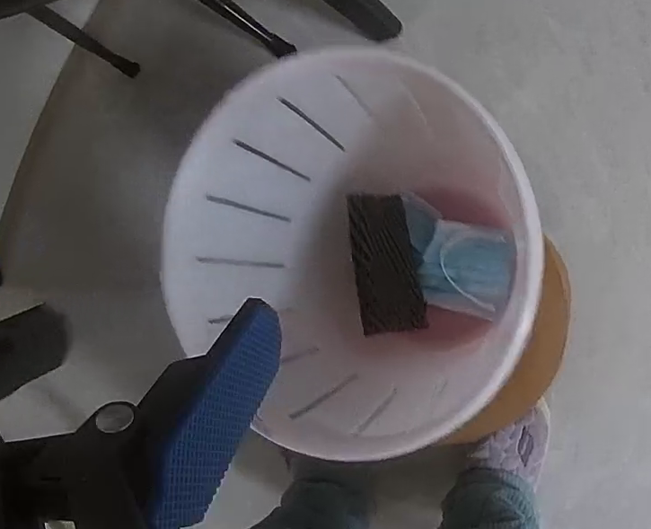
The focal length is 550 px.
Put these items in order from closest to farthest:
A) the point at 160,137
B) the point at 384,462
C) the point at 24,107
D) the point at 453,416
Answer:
the point at 453,416
the point at 384,462
the point at 160,137
the point at 24,107

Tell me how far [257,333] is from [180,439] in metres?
0.04

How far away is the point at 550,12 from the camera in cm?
74.9

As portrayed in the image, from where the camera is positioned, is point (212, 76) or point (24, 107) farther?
point (24, 107)

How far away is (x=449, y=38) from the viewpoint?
82.6 centimetres

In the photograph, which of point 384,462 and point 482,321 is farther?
point 384,462

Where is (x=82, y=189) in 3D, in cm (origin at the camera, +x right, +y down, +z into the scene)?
(-59.2, -14.8, 123.1)

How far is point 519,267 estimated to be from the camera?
0.29m

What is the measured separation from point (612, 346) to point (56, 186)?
127.1cm

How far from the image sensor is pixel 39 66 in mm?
1285

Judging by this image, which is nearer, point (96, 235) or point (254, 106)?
point (254, 106)

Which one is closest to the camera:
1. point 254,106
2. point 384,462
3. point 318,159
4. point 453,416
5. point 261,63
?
point 453,416

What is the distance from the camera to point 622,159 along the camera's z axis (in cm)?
70.3

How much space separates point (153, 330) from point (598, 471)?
85.4 centimetres

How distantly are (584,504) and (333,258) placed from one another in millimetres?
569

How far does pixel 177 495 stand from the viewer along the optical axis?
82 mm

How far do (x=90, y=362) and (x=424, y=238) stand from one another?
99.3 cm

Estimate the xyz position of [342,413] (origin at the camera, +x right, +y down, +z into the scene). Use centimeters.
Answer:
(0.8, 10.5, 38.2)

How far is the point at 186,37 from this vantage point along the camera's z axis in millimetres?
1097

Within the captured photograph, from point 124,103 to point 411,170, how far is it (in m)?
0.91

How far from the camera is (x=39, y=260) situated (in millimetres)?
1311

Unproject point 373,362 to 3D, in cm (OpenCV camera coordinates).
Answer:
(3.8, 8.5, 47.6)

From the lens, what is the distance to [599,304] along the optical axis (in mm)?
721
